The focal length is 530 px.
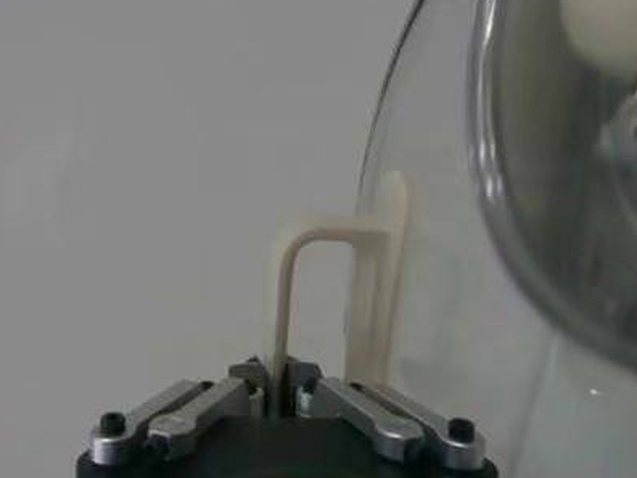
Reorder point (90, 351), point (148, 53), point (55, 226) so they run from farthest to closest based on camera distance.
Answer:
point (90, 351), point (55, 226), point (148, 53)

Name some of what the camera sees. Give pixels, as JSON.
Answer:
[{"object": "steamer", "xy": [539, 213]}]

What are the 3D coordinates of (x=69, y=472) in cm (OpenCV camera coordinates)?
(-27.8, 26.1, 56.0)

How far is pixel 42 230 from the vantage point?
47.7 centimetres

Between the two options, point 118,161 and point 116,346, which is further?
point 116,346

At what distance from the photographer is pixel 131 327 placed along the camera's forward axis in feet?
1.71

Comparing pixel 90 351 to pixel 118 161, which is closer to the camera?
pixel 118 161

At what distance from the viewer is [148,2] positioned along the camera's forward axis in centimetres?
43.1

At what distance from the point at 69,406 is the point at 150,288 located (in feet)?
0.54

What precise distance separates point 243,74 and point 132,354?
0.992ft

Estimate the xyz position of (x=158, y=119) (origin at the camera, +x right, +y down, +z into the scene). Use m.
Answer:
(-0.145, -0.107, 0.462)

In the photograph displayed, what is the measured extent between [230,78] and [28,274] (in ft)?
0.90

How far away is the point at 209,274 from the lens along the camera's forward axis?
0.52 meters

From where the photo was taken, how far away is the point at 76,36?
43.0cm

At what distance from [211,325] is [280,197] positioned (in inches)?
5.95

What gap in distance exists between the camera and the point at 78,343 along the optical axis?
0.52 metres

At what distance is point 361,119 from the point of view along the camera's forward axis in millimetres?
491

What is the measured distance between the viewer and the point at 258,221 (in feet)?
1.66
